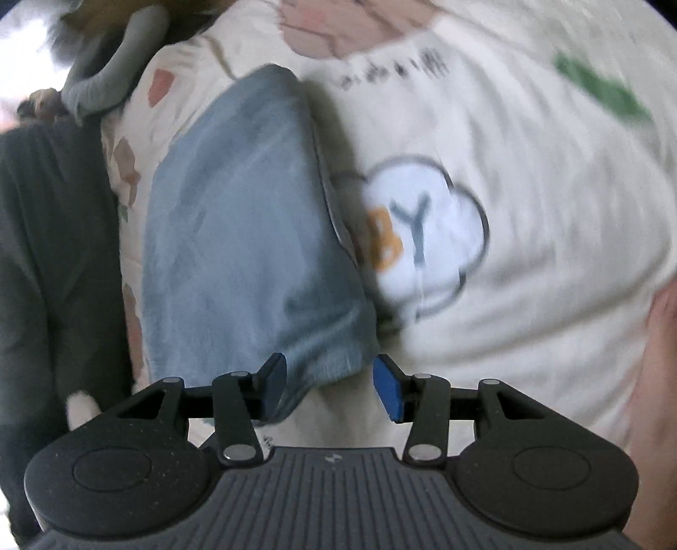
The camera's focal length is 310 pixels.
* **camera depth of the surface at (562, 257):** 15.2 centimeters
* **estimated depth of the surface at (206, 465):** 5.1 centimeters
* **deeper object, the surface at (202, 507) vs the surface at (452, 46):** the surface at (452, 46)
* **the surface at (133, 208)/the surface at (379, 304) closer to camera:** the surface at (379, 304)
